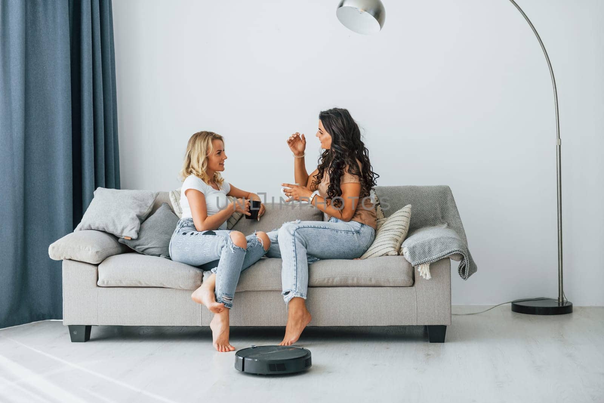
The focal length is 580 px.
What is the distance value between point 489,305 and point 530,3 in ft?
6.19

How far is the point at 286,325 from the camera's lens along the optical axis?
8.50 feet

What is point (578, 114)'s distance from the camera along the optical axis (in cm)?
357

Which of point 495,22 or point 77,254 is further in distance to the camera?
point 495,22

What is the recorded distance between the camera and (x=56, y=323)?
3.23 metres

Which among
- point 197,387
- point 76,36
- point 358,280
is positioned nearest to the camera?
point 197,387

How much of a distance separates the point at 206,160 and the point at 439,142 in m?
1.55

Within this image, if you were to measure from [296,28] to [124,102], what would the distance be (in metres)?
1.25

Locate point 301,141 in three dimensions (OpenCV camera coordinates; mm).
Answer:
(-1, -323, 3141)

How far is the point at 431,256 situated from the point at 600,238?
163 cm

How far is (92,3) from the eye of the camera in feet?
12.0

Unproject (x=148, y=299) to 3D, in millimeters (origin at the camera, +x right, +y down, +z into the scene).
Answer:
(-712, 453, 2703)

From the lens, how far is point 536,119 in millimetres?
3611

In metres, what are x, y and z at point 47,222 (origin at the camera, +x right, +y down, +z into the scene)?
(-1.45, 0.12, 3.33)

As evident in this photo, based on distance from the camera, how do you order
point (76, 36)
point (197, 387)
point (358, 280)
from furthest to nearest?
point (76, 36)
point (358, 280)
point (197, 387)

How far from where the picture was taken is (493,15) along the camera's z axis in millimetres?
3625

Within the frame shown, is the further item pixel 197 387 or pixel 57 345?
pixel 57 345

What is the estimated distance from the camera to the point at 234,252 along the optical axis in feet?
8.36

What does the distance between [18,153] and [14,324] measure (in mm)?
925

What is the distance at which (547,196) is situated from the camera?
361 cm

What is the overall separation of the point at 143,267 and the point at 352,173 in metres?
1.07

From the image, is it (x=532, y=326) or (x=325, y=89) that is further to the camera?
(x=325, y=89)

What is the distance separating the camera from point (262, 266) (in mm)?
2684
